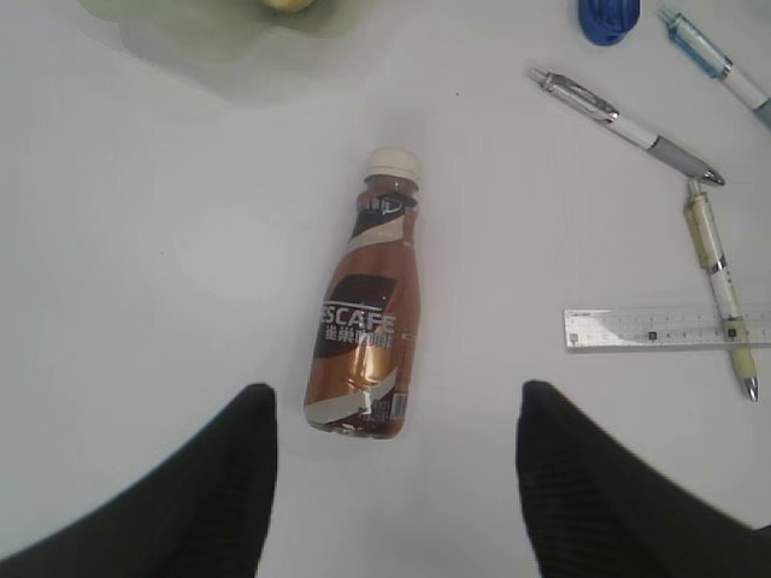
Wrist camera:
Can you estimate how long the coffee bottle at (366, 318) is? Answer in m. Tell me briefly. Best guess, 0.161 m.
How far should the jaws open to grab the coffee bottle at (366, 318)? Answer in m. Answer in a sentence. I'd say 0.052 m.
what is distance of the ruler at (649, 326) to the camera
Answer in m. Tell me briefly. About 0.384 m from the camera.
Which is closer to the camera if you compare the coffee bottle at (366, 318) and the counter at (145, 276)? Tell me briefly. The coffee bottle, by the look of it.
